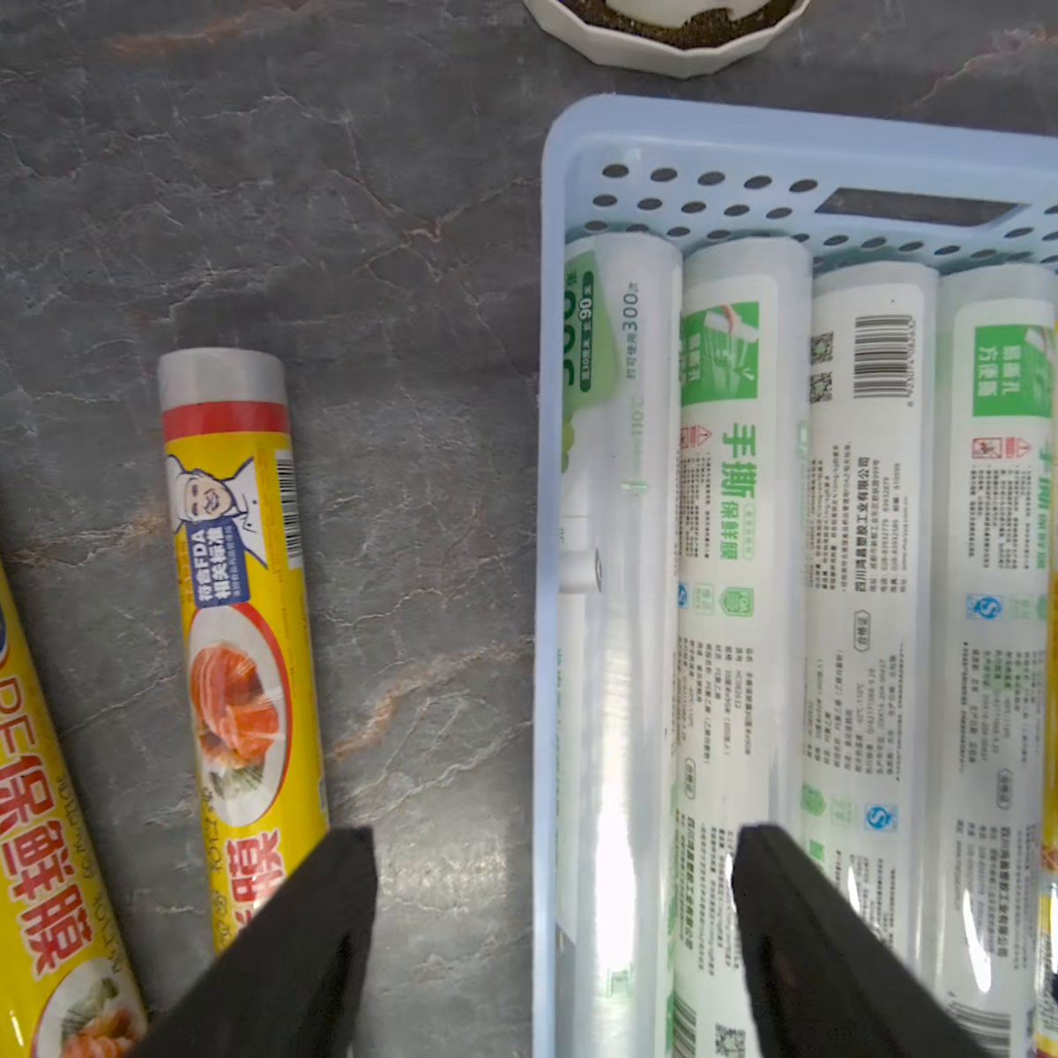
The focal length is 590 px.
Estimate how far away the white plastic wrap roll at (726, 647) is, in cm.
19.8
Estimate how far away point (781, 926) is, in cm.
8.1
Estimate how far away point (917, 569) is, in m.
0.209
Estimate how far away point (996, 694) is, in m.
0.214
